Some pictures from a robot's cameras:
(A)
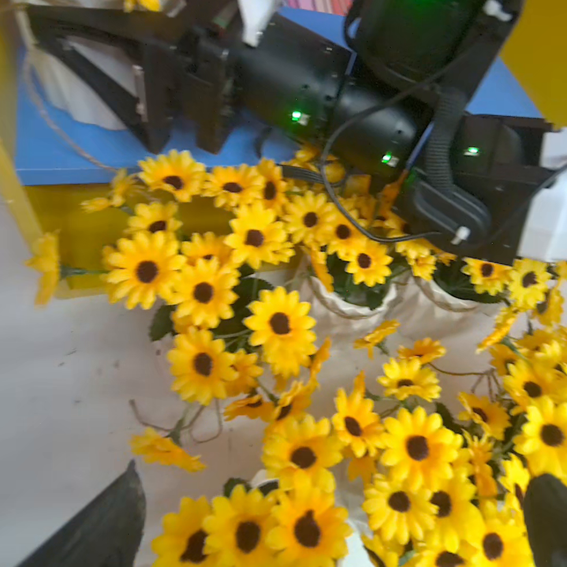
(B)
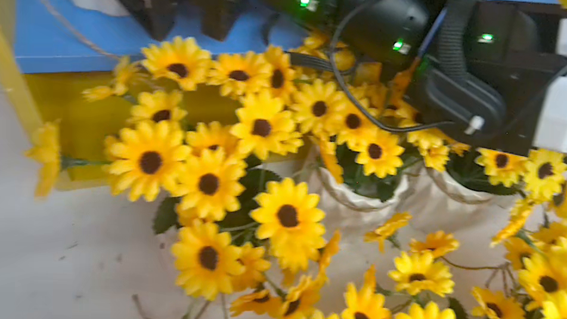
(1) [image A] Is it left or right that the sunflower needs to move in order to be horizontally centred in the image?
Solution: Right.
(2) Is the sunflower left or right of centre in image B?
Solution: Left.
